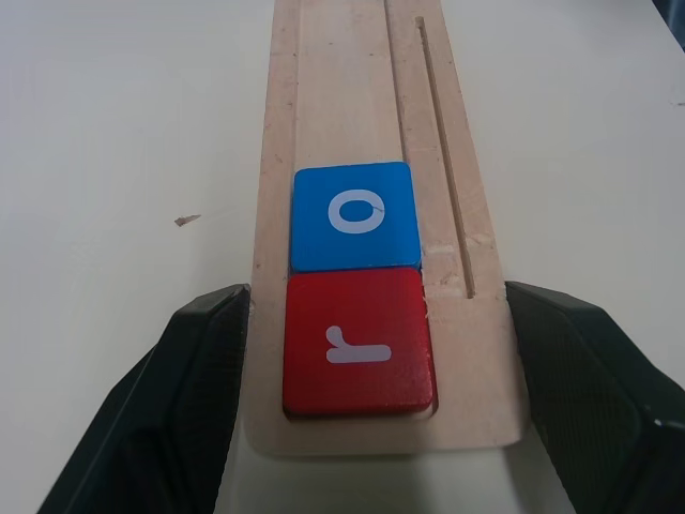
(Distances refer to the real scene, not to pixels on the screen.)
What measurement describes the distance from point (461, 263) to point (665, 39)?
0.426 feet

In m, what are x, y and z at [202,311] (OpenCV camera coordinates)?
(-0.026, 0.010, 0.079)

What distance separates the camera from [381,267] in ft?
0.318

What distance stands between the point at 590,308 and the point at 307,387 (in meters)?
0.055

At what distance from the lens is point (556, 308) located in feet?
0.254

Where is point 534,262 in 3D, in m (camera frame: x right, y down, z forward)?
(0.050, 0.001, 0.110)

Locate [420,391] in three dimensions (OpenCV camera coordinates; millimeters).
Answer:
(15, 27, 84)

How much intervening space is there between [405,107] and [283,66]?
0.147 ft

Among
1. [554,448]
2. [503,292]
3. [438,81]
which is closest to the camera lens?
[554,448]

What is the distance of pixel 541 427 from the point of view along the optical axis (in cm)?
8.1

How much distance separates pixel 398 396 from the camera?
0.275 feet

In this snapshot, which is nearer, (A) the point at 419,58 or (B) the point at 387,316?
(B) the point at 387,316

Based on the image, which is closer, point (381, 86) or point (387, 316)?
point (387, 316)

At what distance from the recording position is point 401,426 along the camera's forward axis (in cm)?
8.4

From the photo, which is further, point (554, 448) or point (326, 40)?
point (326, 40)

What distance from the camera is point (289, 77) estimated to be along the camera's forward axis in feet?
0.453

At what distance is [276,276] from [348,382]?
3.2cm

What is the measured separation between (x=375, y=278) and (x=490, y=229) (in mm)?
33

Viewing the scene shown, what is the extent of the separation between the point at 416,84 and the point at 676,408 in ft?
0.356

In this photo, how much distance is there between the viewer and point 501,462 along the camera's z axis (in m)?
0.087

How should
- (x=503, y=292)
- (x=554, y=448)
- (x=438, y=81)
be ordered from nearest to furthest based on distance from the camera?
1. (x=554, y=448)
2. (x=503, y=292)
3. (x=438, y=81)

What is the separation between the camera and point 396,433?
0.275 feet

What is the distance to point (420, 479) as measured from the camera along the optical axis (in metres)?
0.087
